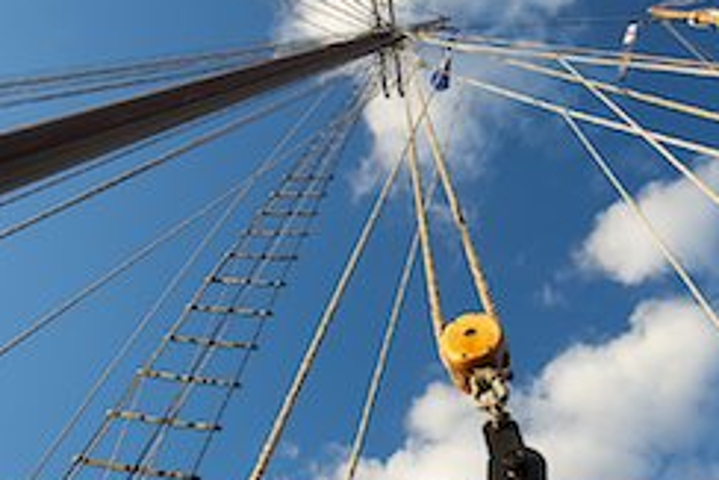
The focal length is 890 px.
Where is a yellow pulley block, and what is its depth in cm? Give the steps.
Location: (472, 348)
Edge pixels: (458, 387), (487, 313)
Apparent size = √((487 − 458)² + (387 − 313)²) = 79 px
Real size ≈ 20.2 cm
Distance from the camera = focal length × real size ÷ apparent size = 890 × 20.2 ÷ 79 = 227.6 cm
